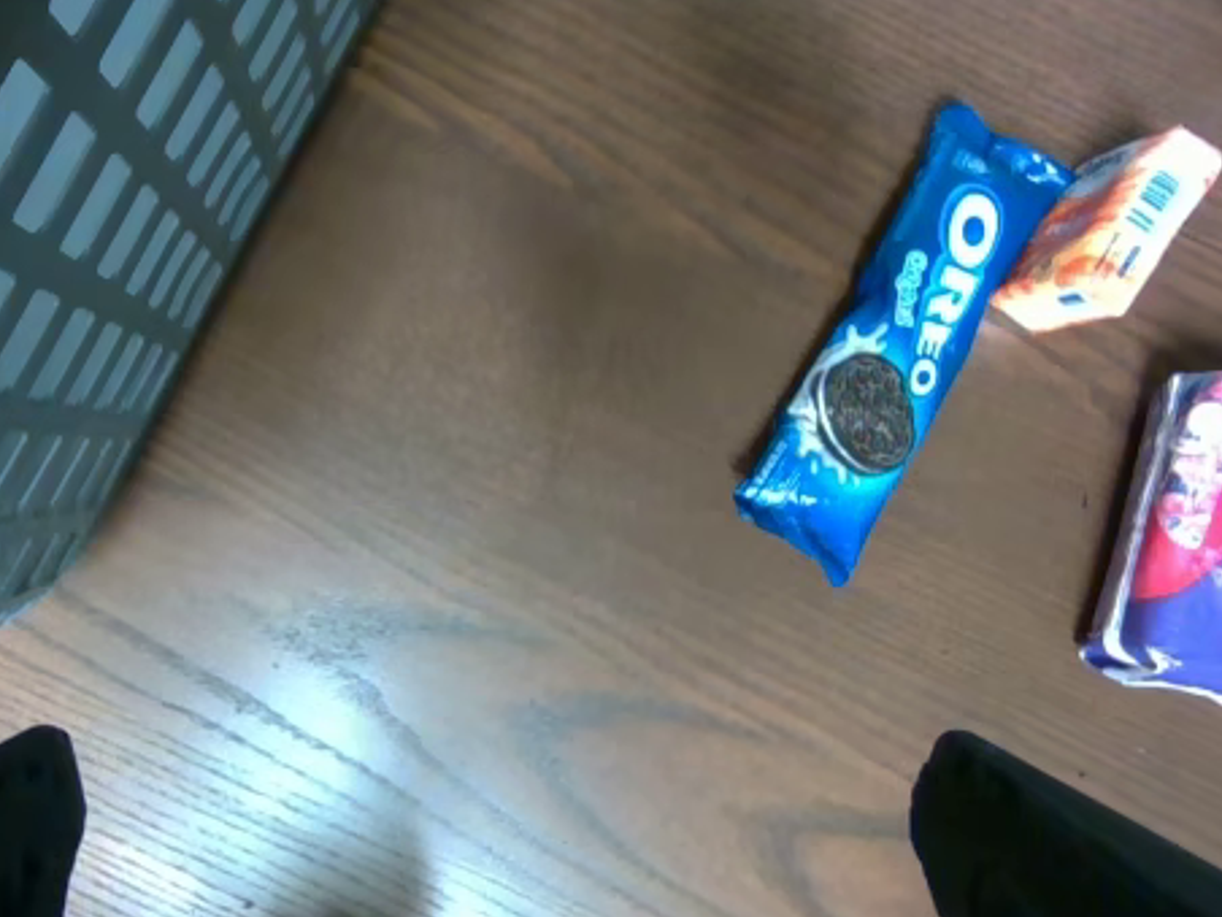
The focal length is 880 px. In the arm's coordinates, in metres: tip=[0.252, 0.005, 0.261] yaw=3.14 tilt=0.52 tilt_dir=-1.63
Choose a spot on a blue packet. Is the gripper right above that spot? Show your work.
Blue packet: at (988, 185)
Where the gripper would land: (467, 592)
Gap right in the image ~ 0.208 m
Gap up in the image ~ 0.166 m
Image right, in the arm's axes = (cos(yaw), sin(yaw)) = (cos(3.14), sin(3.14)) = (-1.000, 0.002)
Image up, in the arm's axes = (-sin(yaw), cos(yaw)) = (-0.002, -1.000)
Move = gap right * image right + gap up * image up = 0.208 * (-1.000, 0.002) + 0.166 * (-0.002, -1.000) = (-0.208, -0.166) m
Target = tip + move = (0.252, 0.005) + (-0.208, -0.166) = (0.044, -0.161) m
Distance to move = sqrt((-0.208)**2 + (-0.166)**2) = 0.266 m
Lined up (within 0.02 m)? 0.266 >= 0.02, so no
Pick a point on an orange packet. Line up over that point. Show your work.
Orange packet: at (1090, 261)
Where the gripper would land: (467, 592)
Gap right in the image ~ 0.230 m
Gap up in the image ~ 0.128 m
Image right, in the arm's axes = (cos(yaw), sin(yaw)) = (cos(3.14), sin(3.14)) = (-1.000, 0.002)
Image up, in the arm's axes = (-sin(yaw), cos(yaw)) = (-0.002, -1.000)
Move = gap right * image right + gap up * image up = 0.230 * (-1.000, 0.002) + 0.128 * (-0.002, -1.000) = (-0.230, -0.128) m
Target = tip + move = (0.252, 0.005) + (-0.230, -0.128) = (0.022, -0.123) m
Distance to move = sqrt((-0.230)**2 + (-0.128)**2) = 0.263 m
Lined up before the move (within 0.02 m)? 0.263 >= 0.02, so no
